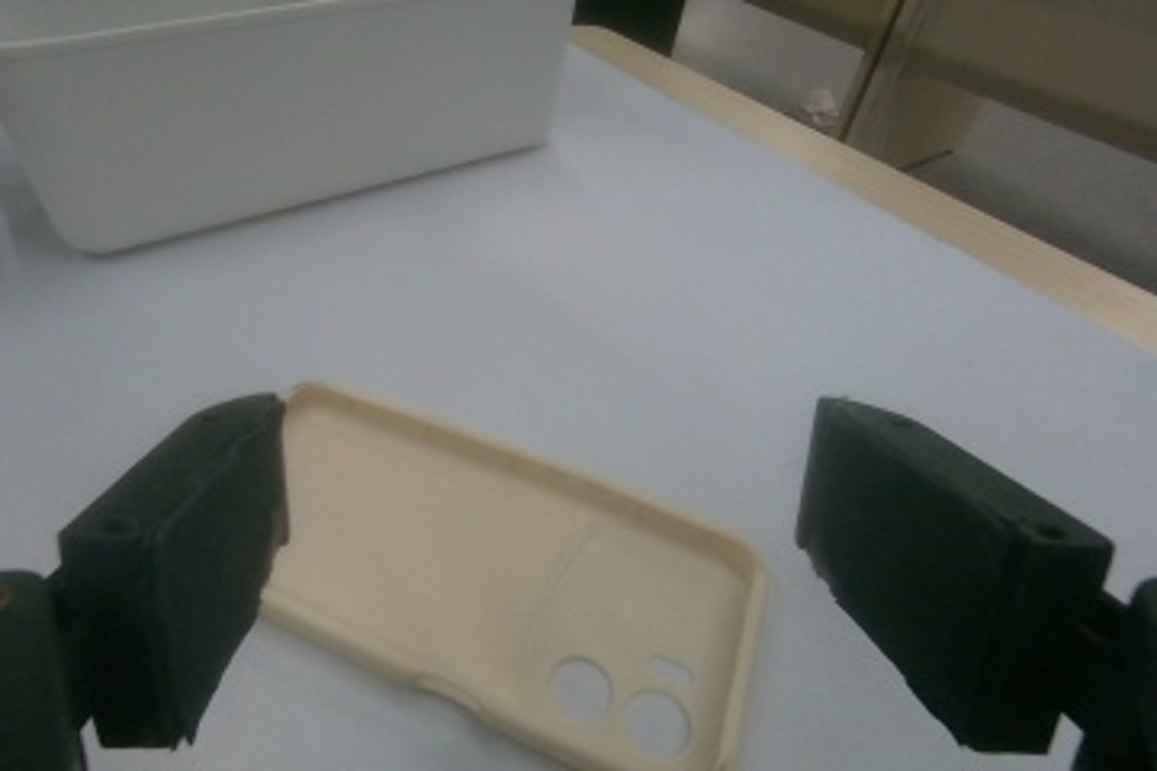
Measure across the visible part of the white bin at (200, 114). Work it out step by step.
True size ≈ 25.5 cm
Edges: (4, 126), (547, 126)
Size in the image = 547 − 4 = 543 px
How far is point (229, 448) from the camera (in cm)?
8.1
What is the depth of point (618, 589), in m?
0.21
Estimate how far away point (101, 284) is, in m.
0.30
